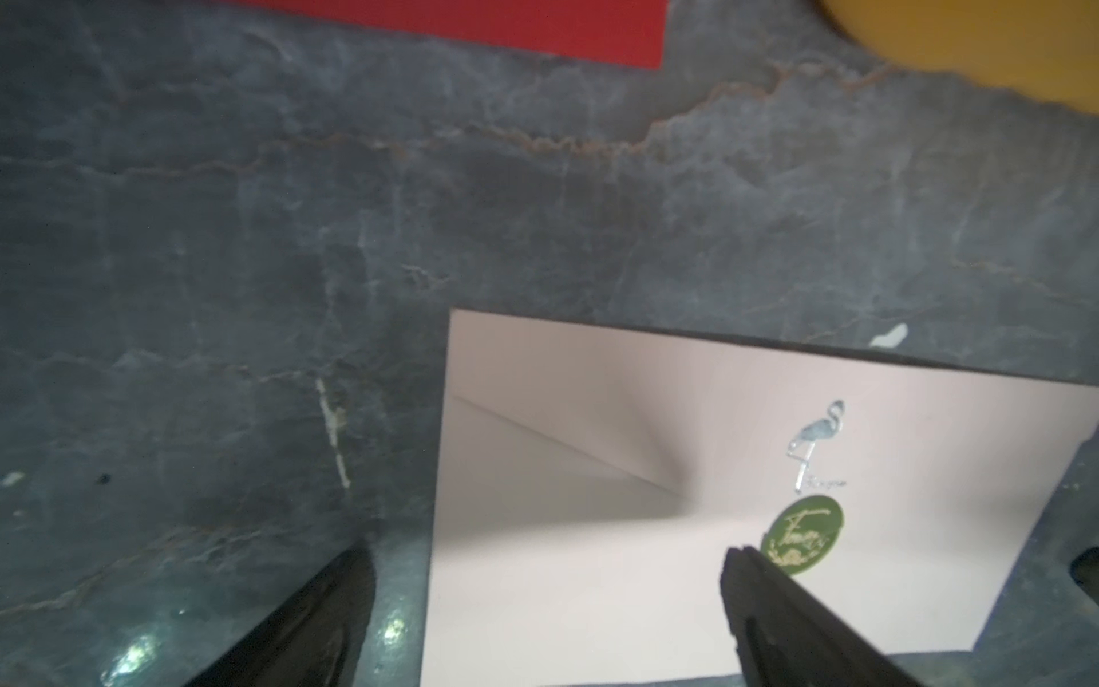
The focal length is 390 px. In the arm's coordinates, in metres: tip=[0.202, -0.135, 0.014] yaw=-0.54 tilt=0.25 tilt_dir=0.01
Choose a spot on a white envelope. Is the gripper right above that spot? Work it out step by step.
White envelope: at (616, 466)
Going straight down, the gripper lands at: (538, 535)
Offset right in the image ≈ 0.021 m
Offset up in the image ≈ 0.017 m
Image right, in the arm's axes = (cos(yaw), sin(yaw)) = (cos(-0.54), sin(-0.54)) = (0.858, -0.514)
Image up, in the arm's axes = (-sin(yaw), cos(yaw)) = (0.514, 0.858)
Move = offset right × image right + offset up × image up = 0.021 × (0.858, -0.514) + 0.017 × (0.514, 0.858) = (0.027, 0.004) m
New position = tip + move = (0.202, -0.135) + (0.027, 0.004) = (0.229, -0.131) m
Distance to move = √(0.027² + 0.004²) = 0.027 m
Lined up (within 0.02 m)? 0.027 ≥ 0.02, so no
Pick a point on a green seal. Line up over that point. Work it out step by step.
Green seal: at (803, 535)
Going straight down, the gripper lands at: (538, 535)
Offset right in the image ≈ 0.087 m
Offset up in the image ≈ -0.017 m
Image right, in the arm's axes = (cos(yaw), sin(yaw)) = (cos(-0.54), sin(-0.54)) = (0.858, -0.514)
Image up, in the arm's axes = (-sin(yaw), cos(yaw)) = (0.514, 0.858)
Move = offset right × image right + offset up × image up = 0.087 × (0.858, -0.514) + (-0.017) × (0.514, 0.858) = (0.066, -0.059) m
New position = tip + move = (0.202, -0.135) + (0.066, -0.059) = (0.268, -0.194) m
Distance to move = √(0.066² + (-0.059)²) = 0.089 m
Lined up before the move (within 0.02 m)? 0.089 ≥ 0.02, so no
